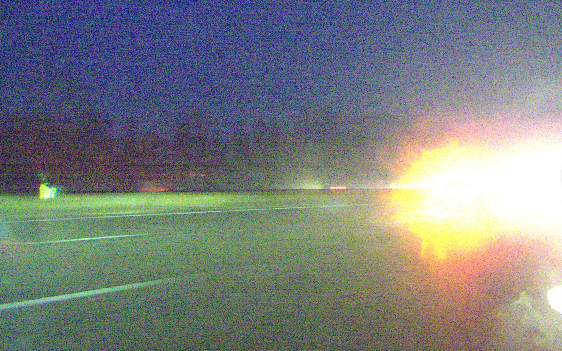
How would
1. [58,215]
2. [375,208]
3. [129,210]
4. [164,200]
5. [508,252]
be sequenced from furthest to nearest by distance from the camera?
[375,208], [164,200], [129,210], [58,215], [508,252]

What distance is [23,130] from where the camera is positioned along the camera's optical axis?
231ft

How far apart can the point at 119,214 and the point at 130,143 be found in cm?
2917

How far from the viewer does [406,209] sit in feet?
44.2

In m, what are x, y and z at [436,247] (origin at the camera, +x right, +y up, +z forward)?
(3.34, -1.46, 6.28)

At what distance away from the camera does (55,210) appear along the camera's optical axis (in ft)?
33.6

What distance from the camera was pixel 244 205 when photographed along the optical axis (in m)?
13.8

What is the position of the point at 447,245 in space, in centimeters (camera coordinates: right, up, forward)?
(376, -149, 658)

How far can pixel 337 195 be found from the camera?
1726 centimetres

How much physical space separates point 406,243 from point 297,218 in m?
4.16

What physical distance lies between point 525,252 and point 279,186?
13495 millimetres

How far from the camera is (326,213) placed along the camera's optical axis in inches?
464

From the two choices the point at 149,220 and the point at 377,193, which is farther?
the point at 377,193

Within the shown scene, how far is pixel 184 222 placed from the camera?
354 inches

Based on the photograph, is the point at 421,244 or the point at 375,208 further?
the point at 375,208

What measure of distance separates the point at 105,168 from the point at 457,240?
1444 inches

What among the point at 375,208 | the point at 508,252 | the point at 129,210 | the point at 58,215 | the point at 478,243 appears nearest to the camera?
the point at 508,252

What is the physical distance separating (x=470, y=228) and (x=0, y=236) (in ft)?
40.6

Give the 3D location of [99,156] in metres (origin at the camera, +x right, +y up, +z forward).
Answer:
(-21.09, 2.33, 33.13)

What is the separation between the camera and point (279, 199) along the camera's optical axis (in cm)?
1515

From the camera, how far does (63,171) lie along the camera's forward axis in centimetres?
3272

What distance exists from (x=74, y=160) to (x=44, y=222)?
31628 mm

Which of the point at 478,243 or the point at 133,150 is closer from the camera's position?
the point at 478,243
